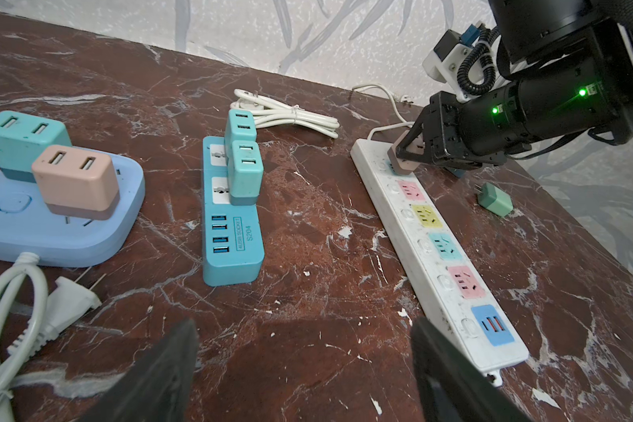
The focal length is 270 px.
Using a depth slice that isolates whichever of the plug located at (407,169) and the blue hub located at (4,228) is nearer, would the slice exclude the blue hub located at (4,228)?
Answer: no
A point further along the ray from the blue hub located at (4,228) past the power strip located at (440,241) lies on which side of the power strip located at (440,241), right or left?
Answer: right
Pulled directly away from the camera, would the plug located at (407,169) lead the way ahead of the blue hub located at (4,228)?
Answer: yes
After turning this image a quarter turn clockwise, is the plug located at (407,169) above or below the blue hub located at (4,228)?
Answer: below
If the plug located at (407,169) and the teal strip located at (232,241) exchange spots in this image, where does the teal strip located at (232,241) sit relative to the plug located at (407,169), left or right?
Answer: right
If a scanner read the photo column by column starting from the right, which would it reach first: the teal strip located at (232,241) or the power strip located at (440,241)?
Answer: the power strip
